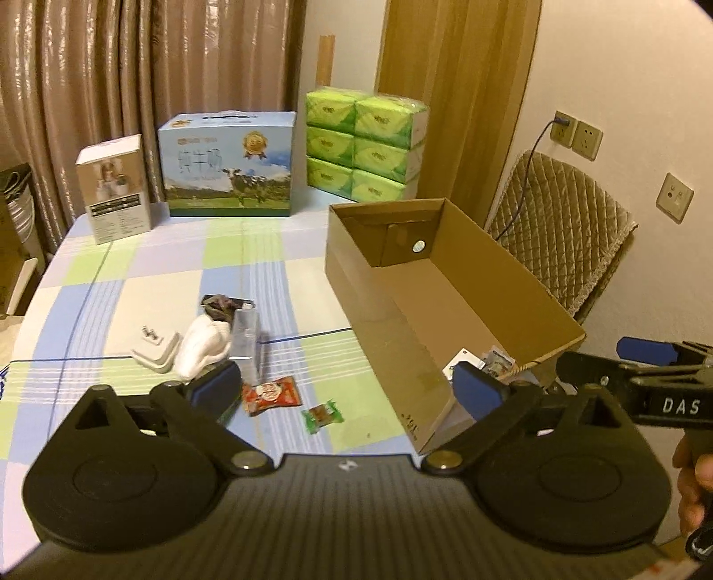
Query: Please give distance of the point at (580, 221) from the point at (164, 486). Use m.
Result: roughly 0.906 m
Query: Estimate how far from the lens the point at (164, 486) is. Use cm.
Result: roughly 4.6 cm
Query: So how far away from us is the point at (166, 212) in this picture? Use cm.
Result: roughly 65.6 cm
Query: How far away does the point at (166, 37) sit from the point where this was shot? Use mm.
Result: roughly 933 mm
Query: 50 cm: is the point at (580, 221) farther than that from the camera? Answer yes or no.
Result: yes
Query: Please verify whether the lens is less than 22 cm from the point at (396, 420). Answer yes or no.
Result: no
